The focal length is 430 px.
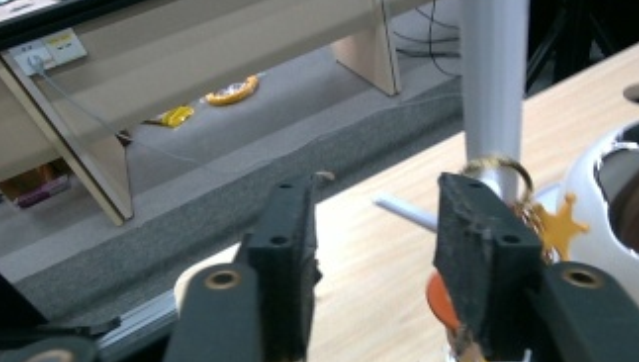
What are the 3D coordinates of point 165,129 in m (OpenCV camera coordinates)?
(-0.753, -0.253, 2.150)

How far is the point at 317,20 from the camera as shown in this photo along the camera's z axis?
1.62 m

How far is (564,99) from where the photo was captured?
0.50m

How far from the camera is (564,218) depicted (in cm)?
16.8

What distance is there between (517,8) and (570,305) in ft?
0.31

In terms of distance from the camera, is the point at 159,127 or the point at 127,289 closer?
the point at 127,289

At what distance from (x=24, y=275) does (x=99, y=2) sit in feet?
3.64

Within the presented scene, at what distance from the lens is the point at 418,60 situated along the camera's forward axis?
2.02 meters

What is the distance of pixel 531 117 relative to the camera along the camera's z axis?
486 mm

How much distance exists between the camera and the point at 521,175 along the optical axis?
0.16 metres

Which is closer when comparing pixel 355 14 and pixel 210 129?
pixel 355 14

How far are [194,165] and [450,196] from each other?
181.9cm

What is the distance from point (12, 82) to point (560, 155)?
1.49 metres

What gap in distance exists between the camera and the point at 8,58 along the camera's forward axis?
4.255 ft

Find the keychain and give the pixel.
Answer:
(537, 228)

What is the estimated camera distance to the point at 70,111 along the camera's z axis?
1.46 meters

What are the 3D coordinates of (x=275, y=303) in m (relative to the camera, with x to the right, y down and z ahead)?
(-0.008, 0.022, 0.077)

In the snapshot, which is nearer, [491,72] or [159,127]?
[491,72]
